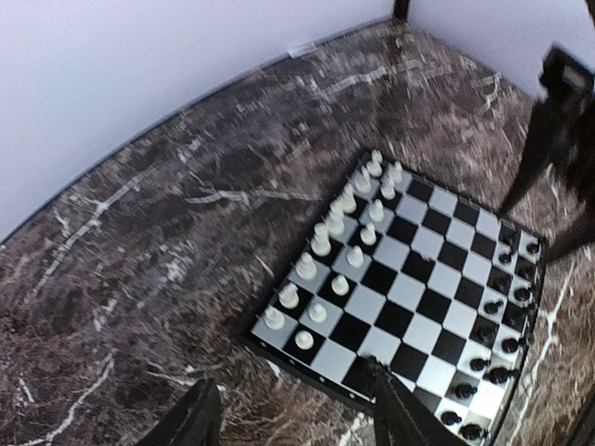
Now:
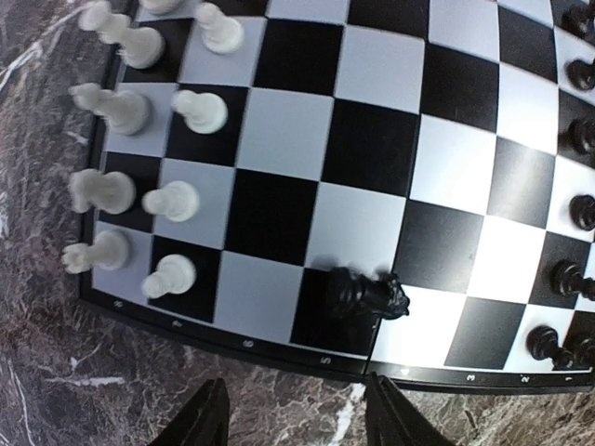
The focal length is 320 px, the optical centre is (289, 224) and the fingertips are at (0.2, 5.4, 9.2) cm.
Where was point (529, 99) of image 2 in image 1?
[462, 316]
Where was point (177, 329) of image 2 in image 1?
[290, 363]
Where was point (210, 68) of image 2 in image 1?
[346, 268]
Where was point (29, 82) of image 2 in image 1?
[235, 213]
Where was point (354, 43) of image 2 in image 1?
[400, 278]
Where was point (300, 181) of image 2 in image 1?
[365, 323]
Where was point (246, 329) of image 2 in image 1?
[323, 372]
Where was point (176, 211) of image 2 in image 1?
[315, 316]
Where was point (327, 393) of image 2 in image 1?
[340, 422]
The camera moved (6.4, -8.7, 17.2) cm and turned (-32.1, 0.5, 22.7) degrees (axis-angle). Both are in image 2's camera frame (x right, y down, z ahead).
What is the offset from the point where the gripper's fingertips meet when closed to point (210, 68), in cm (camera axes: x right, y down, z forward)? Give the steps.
Same point in image 1: (346, 268)
Lens distortion: too large to triangulate
Depth ≈ 11.4 cm
Right of the camera ≈ -3.1 cm
Down from the camera ≈ -6.2 cm
From the fingertips = (right, down, depth) − fingertips = (-3.1, -6.2, 11.4) − (0.2, 5.4, 9.2) = (-3.3, -11.6, 2.2) cm
Between the fingers? no
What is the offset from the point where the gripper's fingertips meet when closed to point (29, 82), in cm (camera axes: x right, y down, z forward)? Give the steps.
Same point in image 1: (235, 213)
Lens distortion: too large to triangulate
Depth ≈ 14.7 cm
Right of the camera ≈ -17.2 cm
Down from the camera ≈ -9.4 cm
From the fingertips = (right, down, depth) − fingertips = (-17.2, -9.4, 14.7) − (0.2, 5.4, 9.2) = (-17.4, -14.8, 5.5) cm
Between the fingers? no
